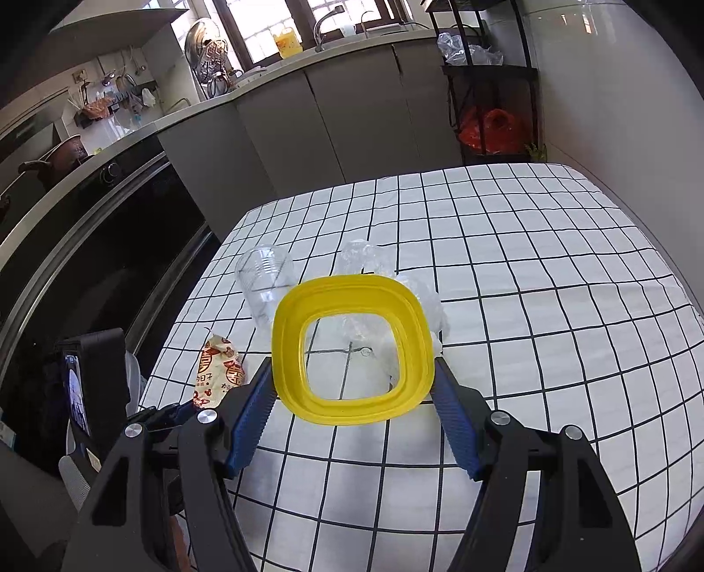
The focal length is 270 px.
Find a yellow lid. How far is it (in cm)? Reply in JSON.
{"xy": [316, 298], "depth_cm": 12.4}
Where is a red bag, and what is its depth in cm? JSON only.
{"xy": [504, 132], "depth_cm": 56.6}
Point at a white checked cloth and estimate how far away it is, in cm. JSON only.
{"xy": [570, 320], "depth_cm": 17.8}
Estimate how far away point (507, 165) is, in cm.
36.3
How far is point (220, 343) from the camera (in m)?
0.243
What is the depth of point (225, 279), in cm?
38.3
